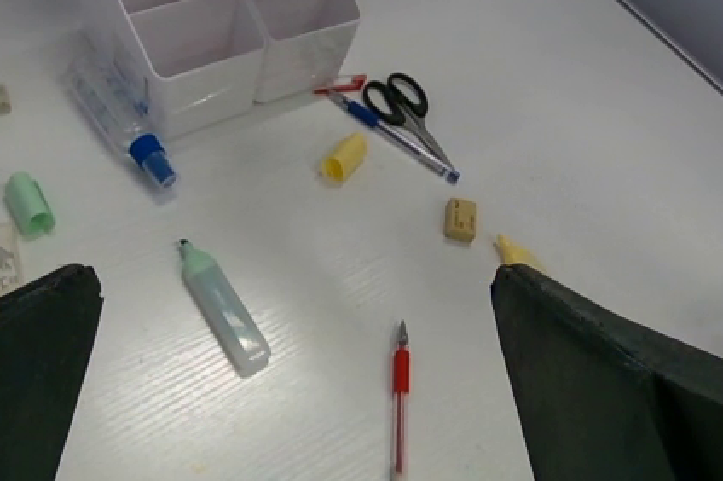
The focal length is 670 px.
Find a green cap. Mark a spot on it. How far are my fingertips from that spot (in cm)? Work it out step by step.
Where the fingertips would meet: pixel (294, 277), depth ≈ 14.9 cm
Green cap: pixel (31, 203), depth ≈ 44.3 cm
Forward = object depth - fingertip depth = 44.3 - 14.9 = 29.4 cm
Right of the fingertips ≈ -18.7 cm
Down from the fingertips ≈ -1.6 cm
Total distance = √(forward² + right² + down²) = √(29.4² + (-18.7)² + (-1.6)²) = 34.9 cm
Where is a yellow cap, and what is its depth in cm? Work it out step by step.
Position in the image: (345, 154)
Opposite edges: (324, 179), (365, 138)
Span in pixels = √((365 - 324)² + (179 - 138)²) = 58 px
True span ≈ 4.8 cm
Depth = focal length · true span / span in pixels = 670 · 4.8 / 58 = 55.4 cm
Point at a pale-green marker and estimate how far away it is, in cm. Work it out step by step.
Position in the image: (225, 306)
Opposite edges: (181, 241), (260, 371)
Span in pixels = √((260 - 181)² + (371 - 241)²) = 152 px
True span ≈ 10.6 cm
Depth = focal length · true span / span in pixels = 670 · 10.6 / 152 = 46.7 cm
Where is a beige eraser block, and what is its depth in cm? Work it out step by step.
Position in the image: (461, 220)
Opposite edges: (460, 198), (460, 241)
Span in pixels = 241 - 198 = 43 px
True span ≈ 3.6 cm
Depth = focal length · true span / span in pixels = 670 · 3.6 / 43 = 56.1 cm
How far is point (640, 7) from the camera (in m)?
0.828
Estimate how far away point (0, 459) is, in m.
0.107
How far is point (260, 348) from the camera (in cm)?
43.4
